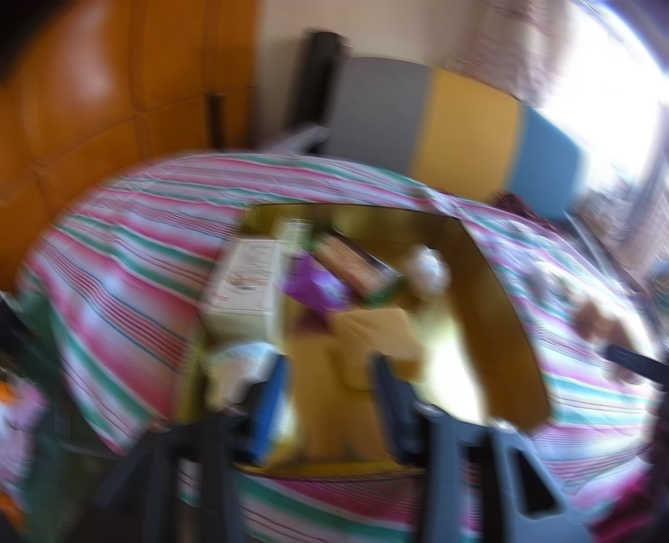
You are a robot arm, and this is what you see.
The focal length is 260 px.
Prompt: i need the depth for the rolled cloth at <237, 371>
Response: 15.1 cm

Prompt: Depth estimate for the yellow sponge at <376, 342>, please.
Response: 18.3 cm

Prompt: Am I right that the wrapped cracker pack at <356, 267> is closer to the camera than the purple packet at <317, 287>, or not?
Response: no

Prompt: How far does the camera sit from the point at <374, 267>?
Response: 26.8 cm

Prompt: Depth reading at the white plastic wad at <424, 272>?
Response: 24.7 cm

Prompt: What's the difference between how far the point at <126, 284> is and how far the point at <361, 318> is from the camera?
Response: 5.1 cm

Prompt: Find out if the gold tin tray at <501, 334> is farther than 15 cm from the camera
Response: yes

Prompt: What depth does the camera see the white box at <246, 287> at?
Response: 19.0 cm

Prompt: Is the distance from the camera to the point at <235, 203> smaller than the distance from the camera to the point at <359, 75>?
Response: yes

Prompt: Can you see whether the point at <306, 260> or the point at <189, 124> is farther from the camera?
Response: the point at <189, 124>

